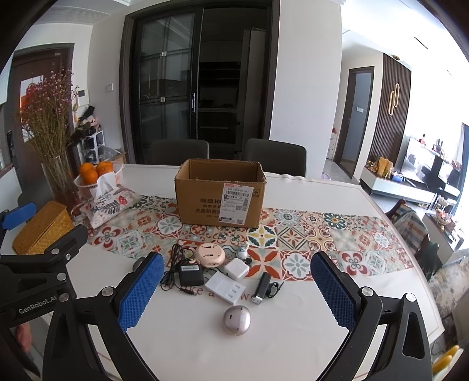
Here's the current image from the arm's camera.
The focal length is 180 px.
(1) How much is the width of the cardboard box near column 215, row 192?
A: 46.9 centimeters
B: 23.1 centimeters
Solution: B
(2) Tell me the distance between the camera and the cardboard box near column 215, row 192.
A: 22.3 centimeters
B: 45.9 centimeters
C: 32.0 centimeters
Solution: B
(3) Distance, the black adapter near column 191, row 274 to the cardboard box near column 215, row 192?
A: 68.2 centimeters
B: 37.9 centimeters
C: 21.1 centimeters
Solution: C
